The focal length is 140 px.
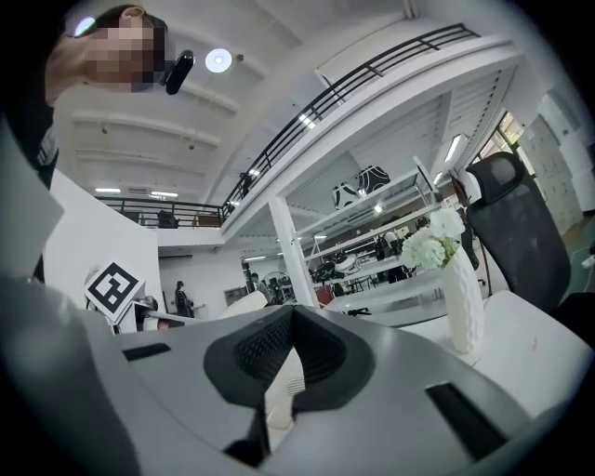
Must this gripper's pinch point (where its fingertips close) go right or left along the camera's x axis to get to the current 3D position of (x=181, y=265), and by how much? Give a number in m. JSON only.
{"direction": "left", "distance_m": 3.603}

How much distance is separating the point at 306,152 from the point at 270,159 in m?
1.128

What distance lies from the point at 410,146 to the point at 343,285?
10.511ft

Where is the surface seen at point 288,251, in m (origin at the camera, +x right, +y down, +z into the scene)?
(-0.112, 0.247, 2.201)

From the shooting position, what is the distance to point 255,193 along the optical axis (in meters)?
2.627

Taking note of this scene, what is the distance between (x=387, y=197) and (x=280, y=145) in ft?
7.854

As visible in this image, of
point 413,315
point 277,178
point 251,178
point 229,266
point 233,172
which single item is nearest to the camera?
point 413,315

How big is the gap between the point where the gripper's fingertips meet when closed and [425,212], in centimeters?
167.8

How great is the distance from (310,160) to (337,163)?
75.5cm

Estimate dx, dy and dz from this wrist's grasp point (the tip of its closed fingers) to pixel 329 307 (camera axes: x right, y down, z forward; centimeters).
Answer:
(53.1, 105.3, 189.7)

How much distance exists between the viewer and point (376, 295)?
1.700 m

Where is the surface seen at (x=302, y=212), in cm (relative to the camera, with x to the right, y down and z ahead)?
(18.7, -63.7, 375.6)

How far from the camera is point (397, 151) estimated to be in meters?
2.198

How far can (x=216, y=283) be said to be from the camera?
166.70 inches

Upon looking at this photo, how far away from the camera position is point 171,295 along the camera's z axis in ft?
10.441

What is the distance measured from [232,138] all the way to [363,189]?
445.5 cm

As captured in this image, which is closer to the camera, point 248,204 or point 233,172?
point 248,204

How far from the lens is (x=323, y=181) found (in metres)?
2.836

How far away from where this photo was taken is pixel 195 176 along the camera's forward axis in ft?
17.263

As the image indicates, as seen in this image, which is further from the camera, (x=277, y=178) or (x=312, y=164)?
(x=277, y=178)

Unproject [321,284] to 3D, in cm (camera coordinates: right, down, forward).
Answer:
(36.3, 68.6, 191.9)

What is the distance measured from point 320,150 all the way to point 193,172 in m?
6.014

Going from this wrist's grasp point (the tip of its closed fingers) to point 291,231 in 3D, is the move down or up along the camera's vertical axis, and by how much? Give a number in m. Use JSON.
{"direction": "up", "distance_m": 0.118}

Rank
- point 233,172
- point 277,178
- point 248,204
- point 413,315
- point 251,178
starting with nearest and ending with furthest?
point 413,315 → point 277,178 → point 248,204 → point 251,178 → point 233,172

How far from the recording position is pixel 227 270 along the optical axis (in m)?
4.674

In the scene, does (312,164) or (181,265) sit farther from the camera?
(181,265)

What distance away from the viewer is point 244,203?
2889 millimetres
